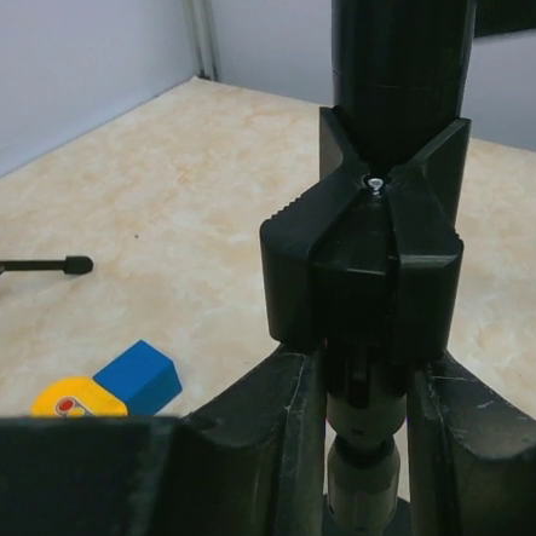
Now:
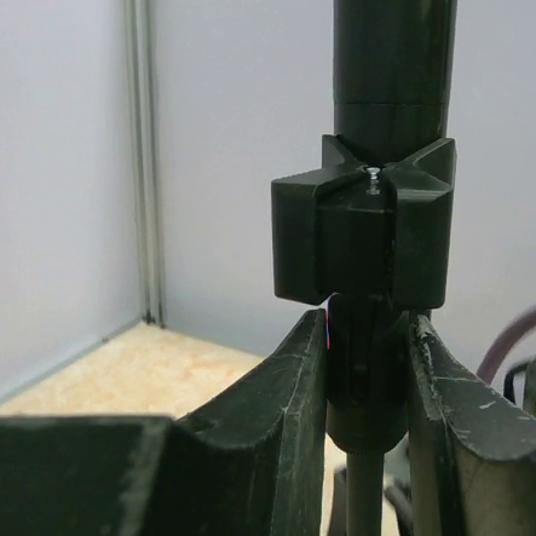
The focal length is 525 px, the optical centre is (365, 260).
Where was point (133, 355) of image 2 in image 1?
[188, 105]
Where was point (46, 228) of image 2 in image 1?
out of view
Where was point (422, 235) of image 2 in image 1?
moved
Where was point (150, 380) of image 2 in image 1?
[208, 127]
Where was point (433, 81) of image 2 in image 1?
moved
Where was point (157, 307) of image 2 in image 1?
[211, 64]
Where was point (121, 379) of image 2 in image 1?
[177, 127]
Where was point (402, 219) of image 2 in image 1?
moved
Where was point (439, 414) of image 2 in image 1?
on the gripper
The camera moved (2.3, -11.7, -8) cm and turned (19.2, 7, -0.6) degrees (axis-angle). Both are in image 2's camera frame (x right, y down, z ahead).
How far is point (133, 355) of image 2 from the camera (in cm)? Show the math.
In image 1: (188, 105)
Lens distortion: small
Without the rotation = (188, 105) rotated by (-19.2, -7, 0.6) degrees = (123, 280)
Parallax in y = 280 - 355 = -75 px
Pixels from centre = 280 - 260 = 20 px
Depth = (focal length * move down - pixels from centre * move ahead) / parallax = (525 * (-11.7) - 20 * (-8)) / (-75) = (-6142.5 - (-160)) / (-75) = -5982.5 / (-75) = 79.8 cm
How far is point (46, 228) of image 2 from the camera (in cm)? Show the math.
In image 1: out of view, so can't triangulate
Depth ≈ 70.4 cm
